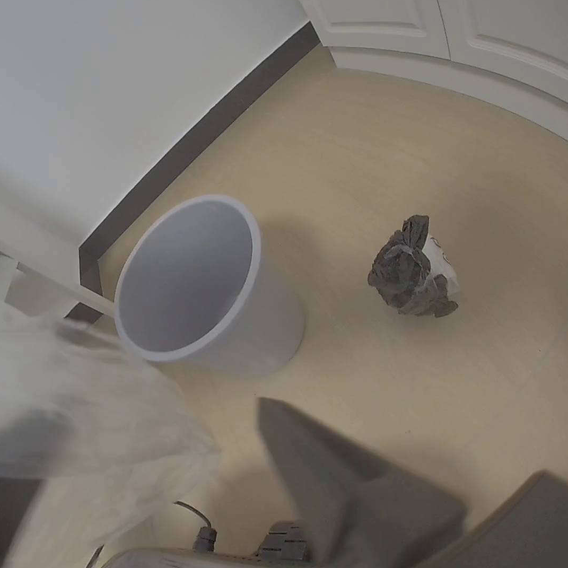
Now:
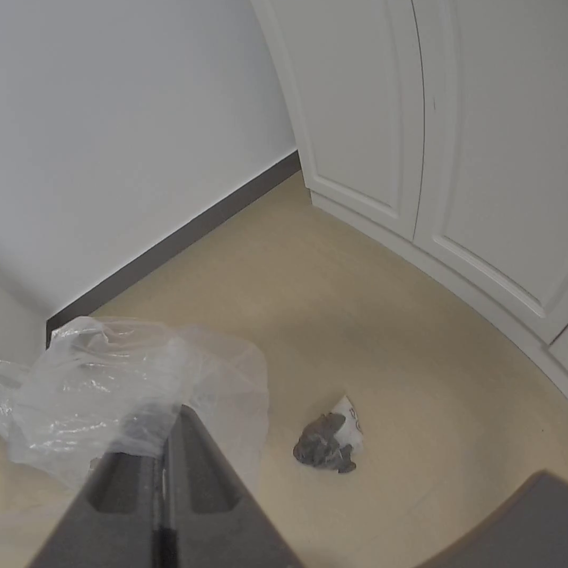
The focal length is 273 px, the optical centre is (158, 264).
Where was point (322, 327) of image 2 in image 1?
[375, 169]
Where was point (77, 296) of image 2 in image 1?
[105, 215]
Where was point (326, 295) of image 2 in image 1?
[372, 139]
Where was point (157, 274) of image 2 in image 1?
[186, 176]
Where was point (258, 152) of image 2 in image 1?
[265, 29]
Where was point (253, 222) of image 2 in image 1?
[277, 100]
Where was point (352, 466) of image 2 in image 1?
[451, 306]
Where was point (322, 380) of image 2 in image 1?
[388, 223]
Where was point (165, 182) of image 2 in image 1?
[171, 73]
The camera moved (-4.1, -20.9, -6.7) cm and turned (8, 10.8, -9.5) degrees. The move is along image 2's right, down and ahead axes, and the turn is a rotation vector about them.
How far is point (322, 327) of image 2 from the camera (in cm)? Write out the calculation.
Same point in image 1: (375, 169)
Lens distortion: too large to triangulate
Depth by eye ≈ 60.4 cm
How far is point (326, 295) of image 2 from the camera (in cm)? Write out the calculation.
Same point in image 1: (372, 139)
Lens distortion: too large to triangulate
Depth by eye ≈ 65.2 cm
